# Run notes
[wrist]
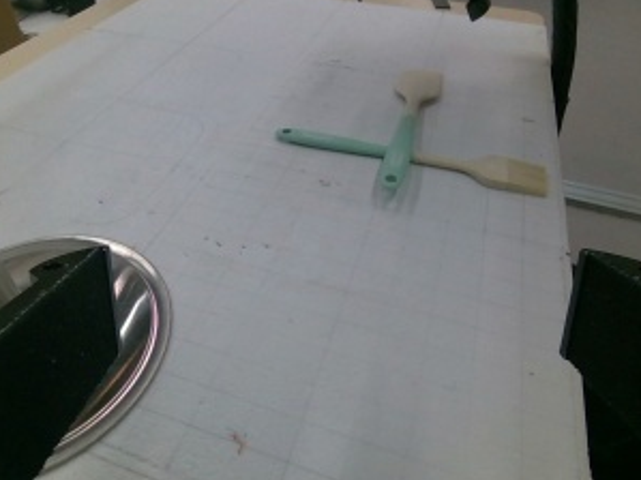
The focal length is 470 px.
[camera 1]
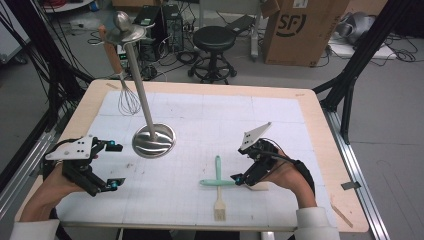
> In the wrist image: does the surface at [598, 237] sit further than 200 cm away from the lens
Nope
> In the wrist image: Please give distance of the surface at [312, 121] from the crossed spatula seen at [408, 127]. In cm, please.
Approx. 8.0 cm
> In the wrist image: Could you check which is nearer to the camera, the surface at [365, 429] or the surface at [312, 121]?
The surface at [365, 429]
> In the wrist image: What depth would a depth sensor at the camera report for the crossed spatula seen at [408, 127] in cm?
Approx. 37.4 cm
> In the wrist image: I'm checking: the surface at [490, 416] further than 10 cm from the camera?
Yep
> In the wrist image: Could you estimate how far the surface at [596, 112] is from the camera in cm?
Approx. 167.6 cm
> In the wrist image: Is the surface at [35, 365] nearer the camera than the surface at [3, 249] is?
Yep
